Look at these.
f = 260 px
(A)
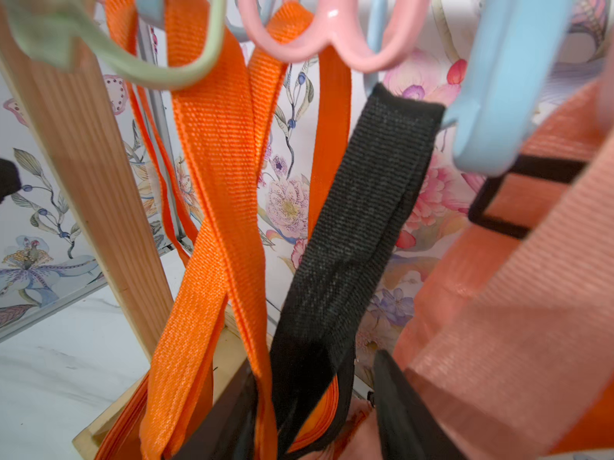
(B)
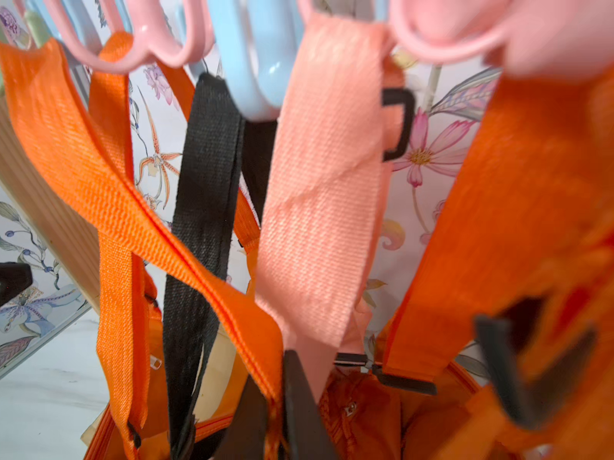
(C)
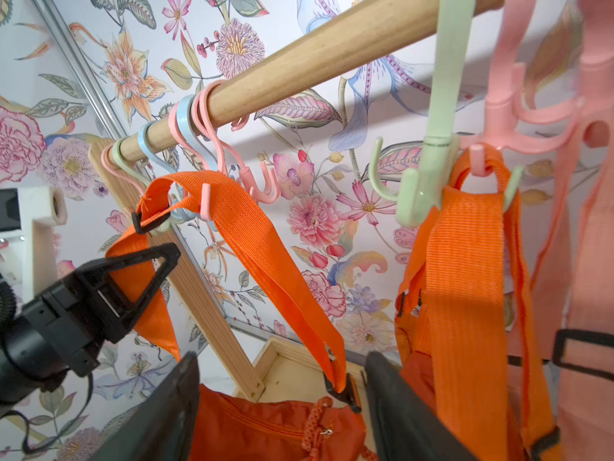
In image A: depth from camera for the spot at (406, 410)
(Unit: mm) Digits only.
68
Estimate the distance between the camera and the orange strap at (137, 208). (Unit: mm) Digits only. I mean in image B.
79
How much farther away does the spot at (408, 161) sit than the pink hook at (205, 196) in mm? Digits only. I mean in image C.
180
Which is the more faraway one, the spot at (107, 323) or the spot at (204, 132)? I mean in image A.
spot at (107, 323)
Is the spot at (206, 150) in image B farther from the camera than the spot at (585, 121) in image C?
No.
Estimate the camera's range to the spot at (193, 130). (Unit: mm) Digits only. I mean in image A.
72
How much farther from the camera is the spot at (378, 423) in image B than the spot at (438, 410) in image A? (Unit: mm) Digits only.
232
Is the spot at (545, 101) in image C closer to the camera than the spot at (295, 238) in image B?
No.
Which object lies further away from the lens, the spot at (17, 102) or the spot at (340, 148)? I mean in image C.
spot at (17, 102)
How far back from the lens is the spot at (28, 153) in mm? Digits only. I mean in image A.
434
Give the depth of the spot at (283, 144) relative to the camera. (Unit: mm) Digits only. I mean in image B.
78
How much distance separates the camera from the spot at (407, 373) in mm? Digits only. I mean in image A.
82
